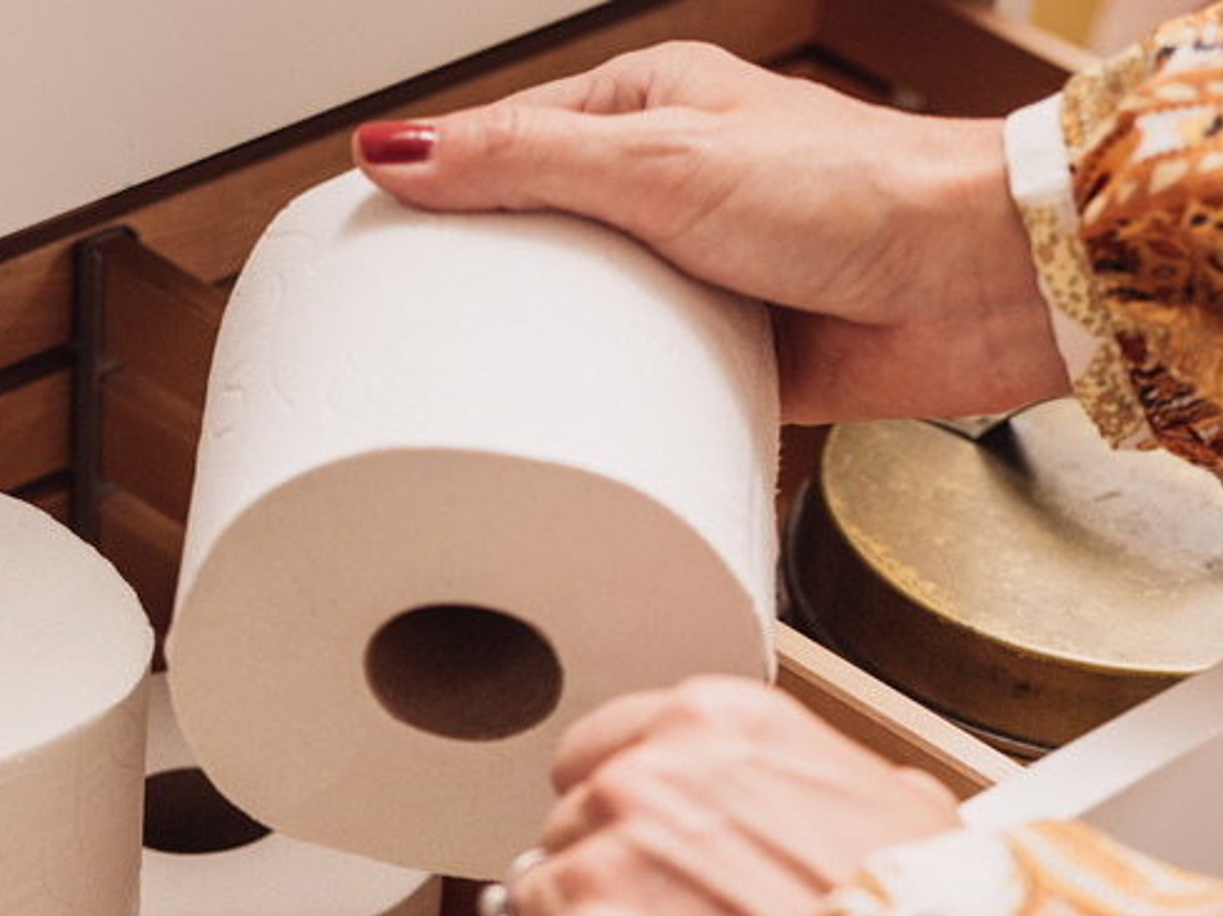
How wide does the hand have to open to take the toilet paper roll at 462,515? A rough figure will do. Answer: Approx. 0.12 metres.
